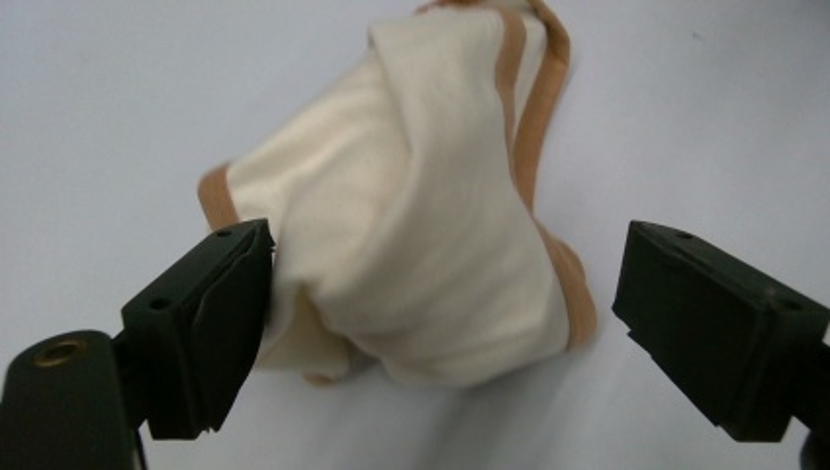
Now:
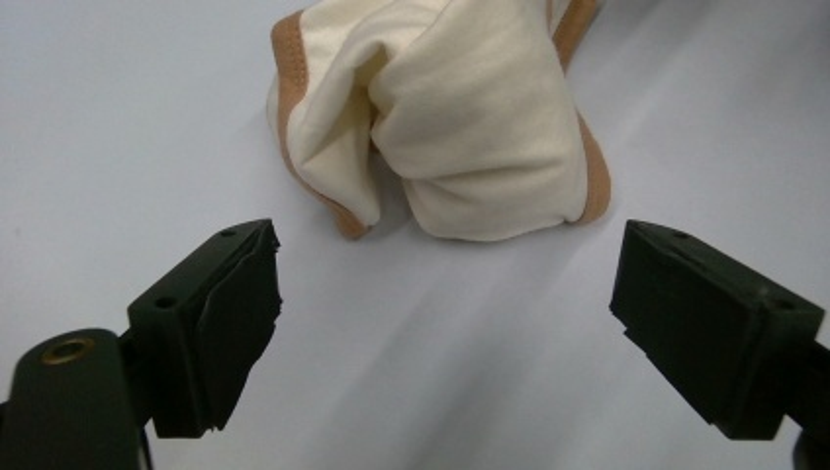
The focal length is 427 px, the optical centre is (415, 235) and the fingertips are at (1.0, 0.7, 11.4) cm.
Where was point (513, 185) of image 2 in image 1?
[483, 357]
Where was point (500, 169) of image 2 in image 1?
[465, 347]
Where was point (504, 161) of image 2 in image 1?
[468, 345]
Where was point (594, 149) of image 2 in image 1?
[573, 276]
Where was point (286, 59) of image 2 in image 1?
[216, 221]
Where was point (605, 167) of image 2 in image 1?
[588, 293]
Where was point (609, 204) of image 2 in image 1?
[596, 328]
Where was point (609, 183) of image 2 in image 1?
[594, 309]
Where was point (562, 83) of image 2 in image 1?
[528, 241]
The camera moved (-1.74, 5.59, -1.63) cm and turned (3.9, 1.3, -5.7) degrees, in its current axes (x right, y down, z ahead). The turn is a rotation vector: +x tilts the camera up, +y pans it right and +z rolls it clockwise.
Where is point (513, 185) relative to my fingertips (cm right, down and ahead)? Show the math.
Match in image 1: (483, 357)
Lens distortion: small
Corrected for the turn = (483, 357) rotated by (-3.9, -1.3, 5.7) degrees = (460, 394)
Parallax in y = 394 - 185 = 209 px
Pixels from centre = 394 - 235 = 159 px
Depth = (focal length * move down - pixels from centre * move ahead) / parallax = (427 * 5.59 - 159 * (-1.63)) / 209 = (2386.93 - (-259.17)) / 209 = 2646.1 / 209 = 12.7 cm
Right of the camera = (x - centre x) * depth / focal length = (513 - 415) * 12.7 / 427 = 2.9 cm
Down from the camera = (y - centre y) * depth / focal length = (185 - 235) * 12.7 / 427 = -1.5 cm
Offset = (right, down, depth) - fingertips = (2.9, -1.5, 12.7) - (1.0, 0.7, 11.4) = (1.9, -2.2, 1.3) cm
If I closed now, would that point be between the fingertips? no
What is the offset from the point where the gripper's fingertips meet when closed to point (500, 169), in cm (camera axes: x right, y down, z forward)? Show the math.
Match in image 1: (465, 347)
Lens distortion: small
Corrected for the turn = (465, 347) rotated by (-3.9, -1.3, 5.7) degrees = (443, 382)
Parallax in y = 382 - 169 = 213 px
Pixels from centre = 382 - 235 = 147 px
Depth = (focal length * move down - pixels from centre * move ahead) / parallax = (427 * 5.59 - 147 * (-1.63)) / 213 = (2386.93 - (-239.61)) / 213 = 2626.54 / 213 = 12.3 cm
Right of the camera = (x - centre x) * depth / focal length = (500 - 415) * 12.3 / 427 = 2.4 cm
Down from the camera = (y - centre y) * depth / focal length = (169 - 235) * 12.3 / 427 = -1.9 cm
Offset = (right, down, depth) - fingertips = (2.4, -1.9, 12.3) - (1.0, 0.7, 11.4) = (1.4, -2.6, 0.9) cm
If I closed now, would that point be between the fingertips? no
